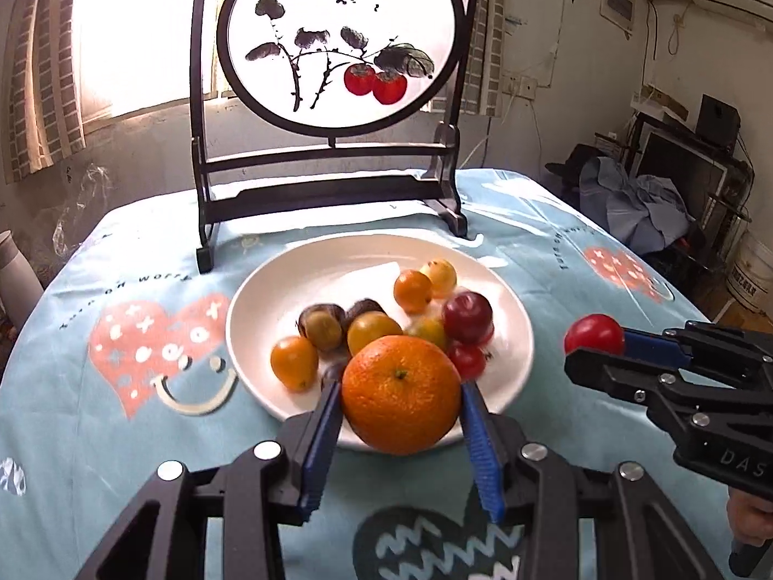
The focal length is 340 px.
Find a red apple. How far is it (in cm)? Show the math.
Pixel: (468, 316)
Opposite edges: (467, 291), (467, 344)
Size in pixels = 344 - 291 = 53 px
Actual size: about 3.9 cm
Distance from the camera = focal length * actual size / size in pixels = 340 * 3.9 / 53 = 25.0 cm
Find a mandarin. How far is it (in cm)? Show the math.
Pixel: (401, 385)
Opposite edges: (341, 395), (460, 395)
Size in pixels = 460 - 341 = 119 px
Actual size: about 4.1 cm
Distance from the camera = focal length * actual size / size in pixels = 340 * 4.1 / 119 = 11.7 cm
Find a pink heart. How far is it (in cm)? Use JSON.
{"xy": [136, 343], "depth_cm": 23.3}
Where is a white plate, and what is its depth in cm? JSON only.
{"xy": [346, 269], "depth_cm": 35.4}
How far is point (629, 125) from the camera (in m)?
1.177
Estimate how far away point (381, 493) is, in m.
0.185
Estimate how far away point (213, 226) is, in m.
0.378
